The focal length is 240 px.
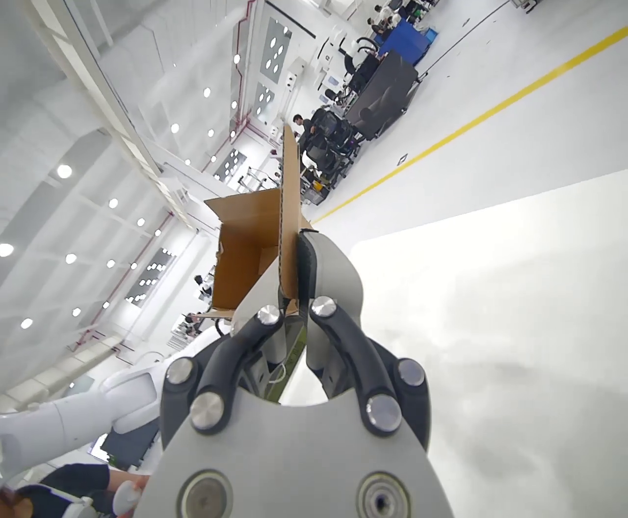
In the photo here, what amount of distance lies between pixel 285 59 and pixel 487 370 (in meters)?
8.180

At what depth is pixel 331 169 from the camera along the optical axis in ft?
15.109

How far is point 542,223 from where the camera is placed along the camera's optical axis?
10.56 inches

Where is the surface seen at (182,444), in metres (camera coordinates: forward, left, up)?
(0.052, 0.027, -0.044)

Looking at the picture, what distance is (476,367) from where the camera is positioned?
0.856 ft

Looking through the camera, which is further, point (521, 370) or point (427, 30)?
point (427, 30)

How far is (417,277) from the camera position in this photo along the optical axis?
42.4 centimetres

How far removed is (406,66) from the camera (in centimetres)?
360.4

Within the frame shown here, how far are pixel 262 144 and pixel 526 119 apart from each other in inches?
270.95

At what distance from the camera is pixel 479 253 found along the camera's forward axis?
33.2 cm

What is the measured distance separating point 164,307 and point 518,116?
7.773m

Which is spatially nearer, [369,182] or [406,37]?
[369,182]

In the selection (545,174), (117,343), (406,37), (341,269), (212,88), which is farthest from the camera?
(117,343)

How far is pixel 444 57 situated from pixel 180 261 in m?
7.386

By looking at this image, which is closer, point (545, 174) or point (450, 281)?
point (450, 281)

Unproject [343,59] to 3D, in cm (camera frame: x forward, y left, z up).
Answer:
(348.4, -64.6, 302.4)

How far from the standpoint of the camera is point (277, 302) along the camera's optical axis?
0.317 feet

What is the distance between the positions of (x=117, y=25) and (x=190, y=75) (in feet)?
5.783

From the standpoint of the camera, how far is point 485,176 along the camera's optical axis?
1.300 m

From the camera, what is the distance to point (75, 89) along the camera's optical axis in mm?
2988

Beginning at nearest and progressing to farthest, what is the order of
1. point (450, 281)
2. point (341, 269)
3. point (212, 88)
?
1. point (341, 269)
2. point (450, 281)
3. point (212, 88)

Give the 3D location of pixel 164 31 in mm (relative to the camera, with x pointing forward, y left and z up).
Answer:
(3590, 2271, 3695)

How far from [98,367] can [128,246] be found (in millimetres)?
3231
